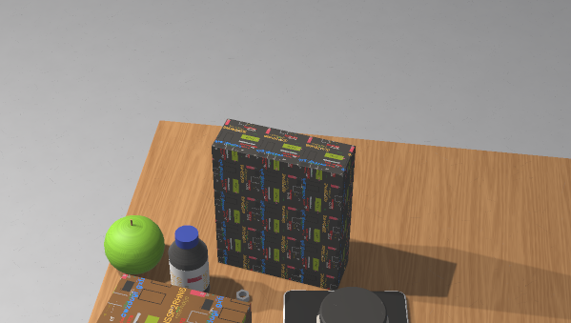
Operator: How far is the spot at 560,138 beyond the spot at 223,231 as seen from the camera?
(A) 1.19 metres
(B) 1.99 metres
(C) 3.32 metres
Robot: (A) 1.19 metres
Operator: Please estimate how far the spot at 540,194 lies from the box at 283,203.
(A) 0.24 metres
(B) 0.43 metres
Robot: (B) 0.43 metres
Operator: Distance of the spot at 390,122 from the lens?
(A) 2.63 metres
(B) 1.31 metres
Robot: (A) 2.63 metres
Operator: Of the box at 283,203 and the spot at 239,94, which has the smaller depth?
(A) the spot at 239,94
(B) the box at 283,203
Robot: (B) the box at 283,203
Operator: I'm trying to figure out if the spot at 540,194 or the spot at 243,188 is closer to the camera. Which?
(A) the spot at 540,194
(B) the spot at 243,188
Robot: (B) the spot at 243,188
